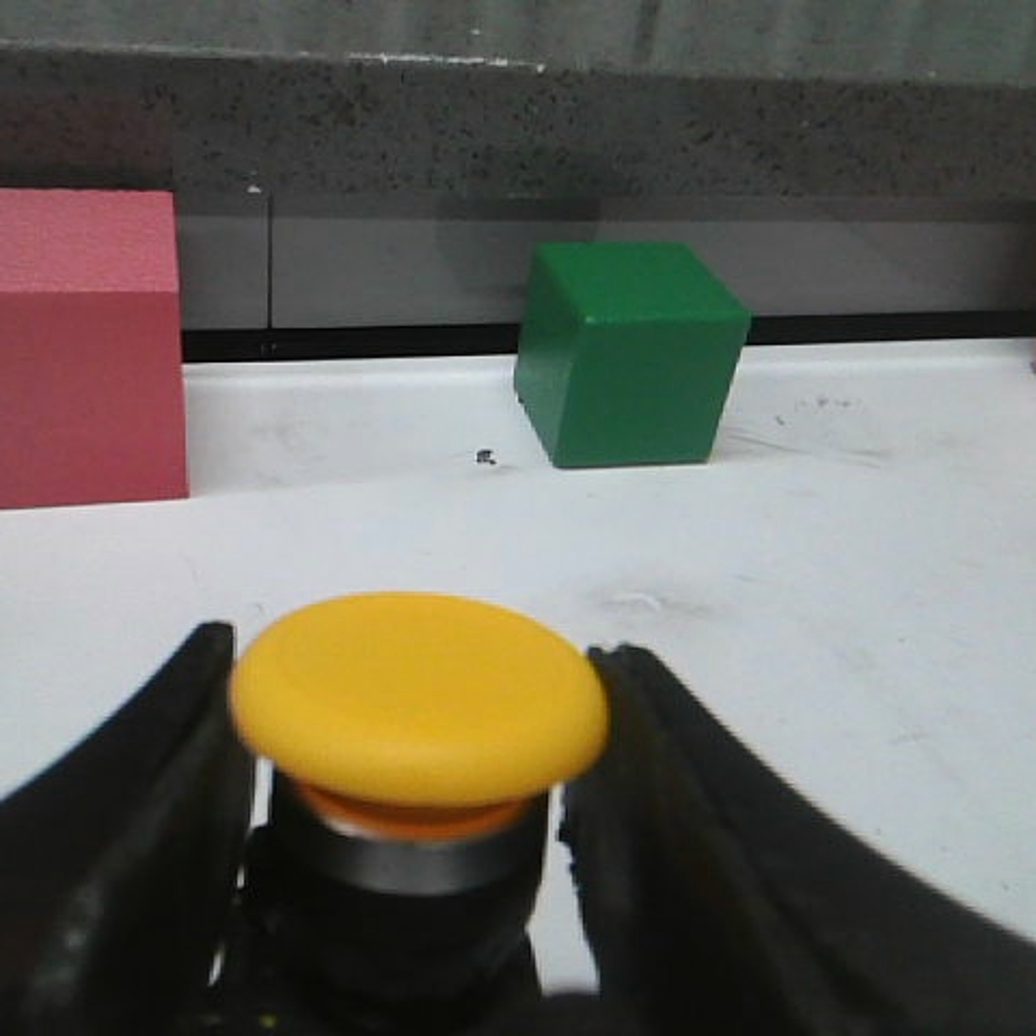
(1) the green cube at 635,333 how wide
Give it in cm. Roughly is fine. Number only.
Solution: 7
